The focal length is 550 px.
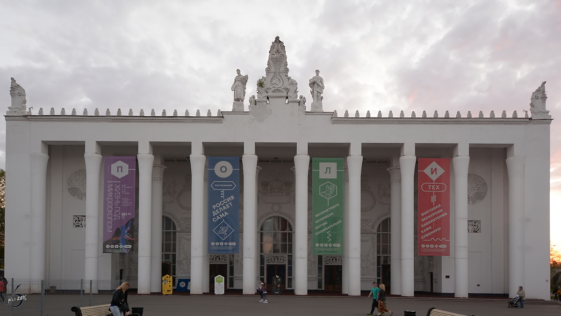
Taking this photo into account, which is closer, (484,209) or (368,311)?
(368,311)

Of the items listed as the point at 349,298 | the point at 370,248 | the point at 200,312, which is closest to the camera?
the point at 200,312

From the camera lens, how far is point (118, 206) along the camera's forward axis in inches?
1219

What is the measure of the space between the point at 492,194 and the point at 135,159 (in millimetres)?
21108

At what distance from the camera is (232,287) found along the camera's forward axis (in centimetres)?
3603

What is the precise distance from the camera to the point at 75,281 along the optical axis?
3125 centimetres

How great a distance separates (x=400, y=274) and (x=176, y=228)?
1475 cm

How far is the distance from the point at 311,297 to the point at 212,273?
28.7 feet

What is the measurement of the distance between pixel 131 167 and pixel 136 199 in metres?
5.47

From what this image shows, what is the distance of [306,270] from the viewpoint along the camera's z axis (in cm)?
3052

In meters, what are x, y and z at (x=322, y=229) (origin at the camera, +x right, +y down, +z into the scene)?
(2.38, 4.03, 31.12)

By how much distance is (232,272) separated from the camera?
36.3 m

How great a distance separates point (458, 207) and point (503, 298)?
554cm

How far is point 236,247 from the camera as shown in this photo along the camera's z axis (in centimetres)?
3116

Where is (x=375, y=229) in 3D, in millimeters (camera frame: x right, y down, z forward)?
(6277, 4720, 36469)

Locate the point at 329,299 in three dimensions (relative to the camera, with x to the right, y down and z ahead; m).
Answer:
(2.55, 7.38, 28.80)

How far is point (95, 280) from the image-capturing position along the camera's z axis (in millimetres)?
29438

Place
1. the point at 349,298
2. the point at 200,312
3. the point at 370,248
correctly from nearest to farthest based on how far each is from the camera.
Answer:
the point at 200,312 → the point at 349,298 → the point at 370,248

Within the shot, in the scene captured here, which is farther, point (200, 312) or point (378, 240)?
point (378, 240)

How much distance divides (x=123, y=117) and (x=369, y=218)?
16.9 meters

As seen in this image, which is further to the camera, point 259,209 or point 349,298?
point 259,209

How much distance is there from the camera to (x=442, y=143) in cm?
3112

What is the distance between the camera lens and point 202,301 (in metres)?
27.2
